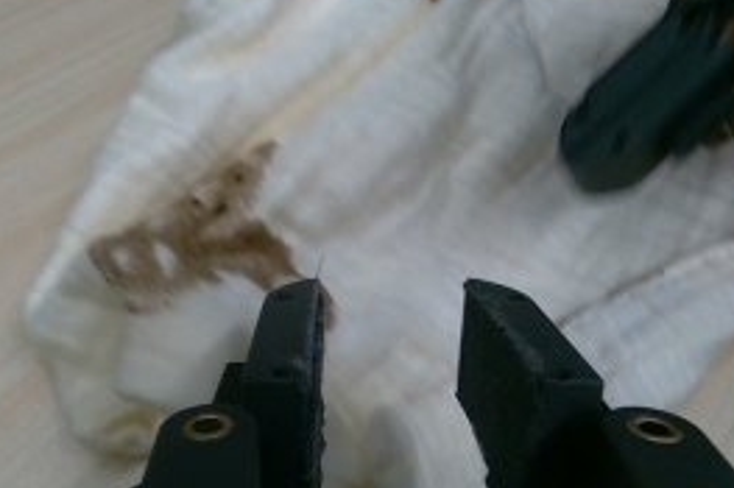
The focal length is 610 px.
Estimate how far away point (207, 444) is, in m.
0.066
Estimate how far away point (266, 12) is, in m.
0.170
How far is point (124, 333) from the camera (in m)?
0.137
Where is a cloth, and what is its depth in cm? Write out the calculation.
Position in the image: (333, 146)
Edges: (149, 64), (676, 400)
Apparent size = sqrt((676 - 149)^2 + (400 - 64)^2) = 625 px
Physical size: about 16.4 cm
Depth = focal length * physical size / apparent size = 610 * 16.4 / 625 = 16.0 cm
